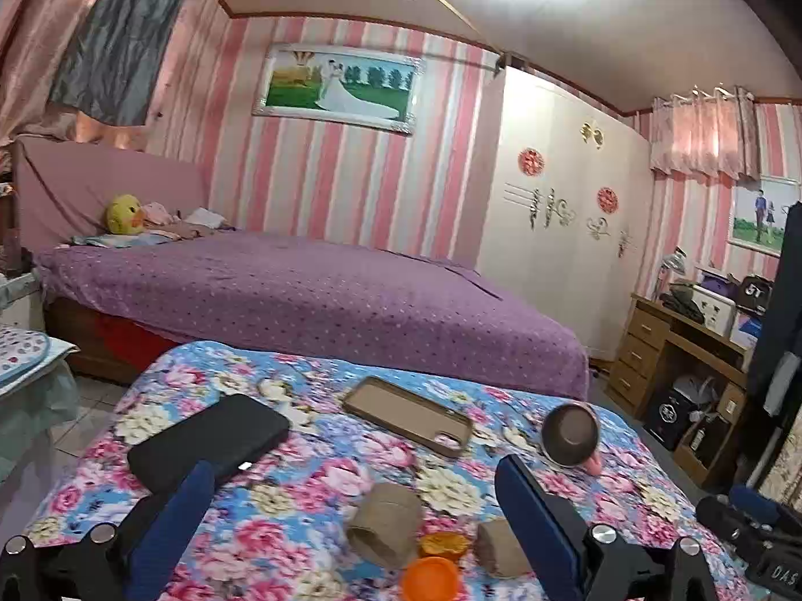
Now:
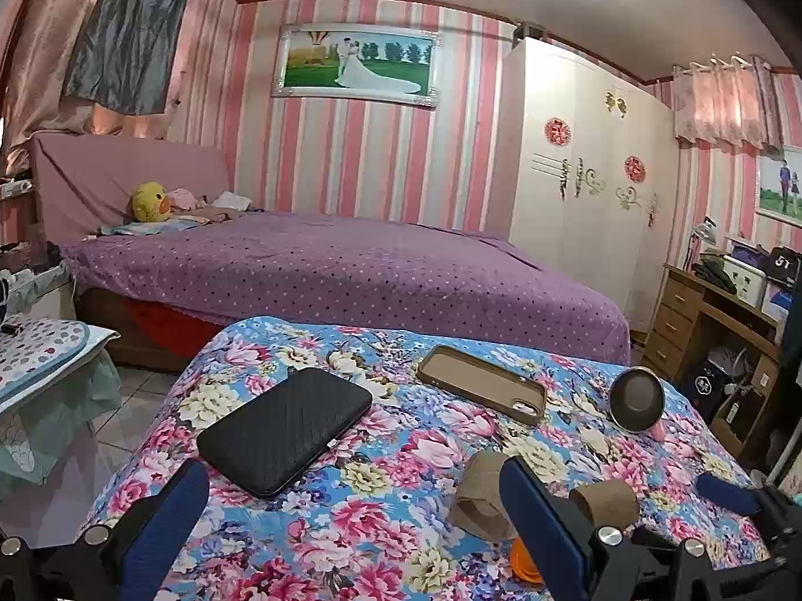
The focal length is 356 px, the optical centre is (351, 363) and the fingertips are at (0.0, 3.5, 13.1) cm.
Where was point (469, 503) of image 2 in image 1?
[362, 531]
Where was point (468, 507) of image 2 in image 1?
[365, 535]
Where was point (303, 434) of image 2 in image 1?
[219, 456]
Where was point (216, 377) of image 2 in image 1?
[153, 397]
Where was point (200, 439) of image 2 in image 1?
[130, 454]
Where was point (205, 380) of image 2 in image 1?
[143, 400]
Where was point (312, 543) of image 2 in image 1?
[213, 554]
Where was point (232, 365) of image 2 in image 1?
[169, 387]
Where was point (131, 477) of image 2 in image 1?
[69, 483]
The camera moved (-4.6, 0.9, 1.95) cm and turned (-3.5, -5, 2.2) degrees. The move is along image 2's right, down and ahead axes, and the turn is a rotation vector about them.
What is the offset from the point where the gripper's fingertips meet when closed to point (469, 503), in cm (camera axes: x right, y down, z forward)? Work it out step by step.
In image 1: (362, 531)
Lens distortion: too large to triangulate
Depth ≈ 21.7 cm
Right of the camera ≈ 7.9 cm
Down from the camera ≈ 9.4 cm
Offset = (right, down, depth) − fingertips = (7.9, 9.4, 21.7) − (0.0, 3.5, 13.1) = (7.9, 5.9, 8.6) cm
If I closed now, would that point be between the fingertips? no
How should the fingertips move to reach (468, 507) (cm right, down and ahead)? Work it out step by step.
In image 1: (365, 535)
Lens distortion: too large to triangulate
Depth ≈ 21.7 cm
Right of the camera ≈ 7.9 cm
Down from the camera ≈ 9.8 cm
Offset = (right, down, depth) − fingertips = (7.9, 9.8, 21.7) − (0.0, 3.5, 13.1) = (7.9, 6.3, 8.6) cm
If I closed now, would that point be between the fingertips? no
